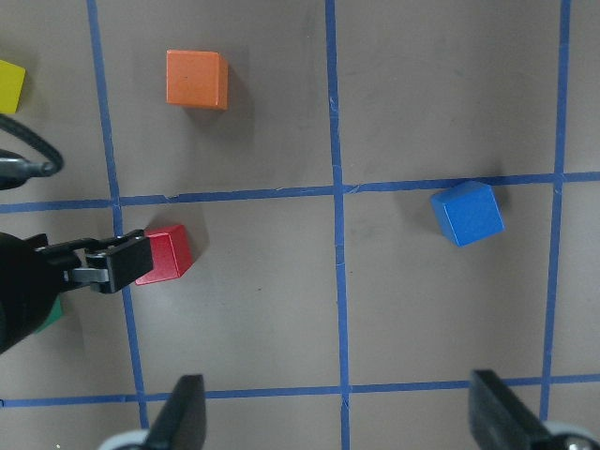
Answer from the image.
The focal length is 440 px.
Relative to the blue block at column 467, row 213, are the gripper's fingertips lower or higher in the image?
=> lower
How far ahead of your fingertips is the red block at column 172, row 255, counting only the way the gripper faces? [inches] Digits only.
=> 10.9
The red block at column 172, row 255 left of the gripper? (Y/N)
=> Y
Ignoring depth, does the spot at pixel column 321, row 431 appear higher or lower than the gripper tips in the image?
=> lower
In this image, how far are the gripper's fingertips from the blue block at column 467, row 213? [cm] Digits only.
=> 31.0
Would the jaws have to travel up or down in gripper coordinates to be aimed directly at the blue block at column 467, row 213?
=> up
